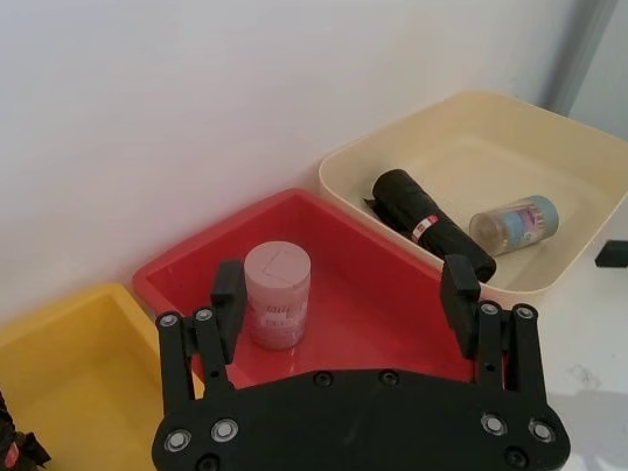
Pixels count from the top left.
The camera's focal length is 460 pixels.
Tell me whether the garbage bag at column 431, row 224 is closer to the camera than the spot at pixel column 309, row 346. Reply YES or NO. NO
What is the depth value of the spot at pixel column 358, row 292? 42.5 centimetres
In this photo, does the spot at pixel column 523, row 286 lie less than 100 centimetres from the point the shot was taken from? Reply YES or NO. YES
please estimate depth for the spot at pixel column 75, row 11 25.1 centimetres
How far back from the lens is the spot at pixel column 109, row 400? 33.7 centimetres
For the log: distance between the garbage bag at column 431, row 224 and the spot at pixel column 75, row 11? 34.3 centimetres
